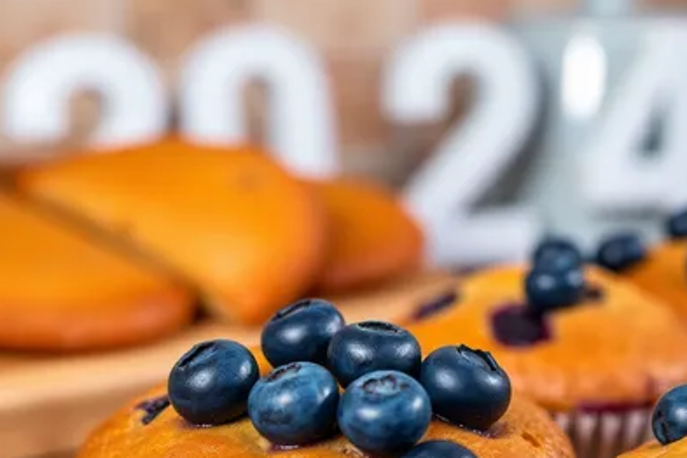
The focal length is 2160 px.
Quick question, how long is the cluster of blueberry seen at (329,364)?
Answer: In the real world, the longest dimension of the cluster of blueberry seen at (329,364) is about 0.053m.
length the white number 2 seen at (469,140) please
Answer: The true length of the white number 2 seen at (469,140), not its pixel size, is 0.071m.
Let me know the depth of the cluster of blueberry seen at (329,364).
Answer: The distance from the camera to the cluster of blueberry seen at (329,364) is 0.340m.
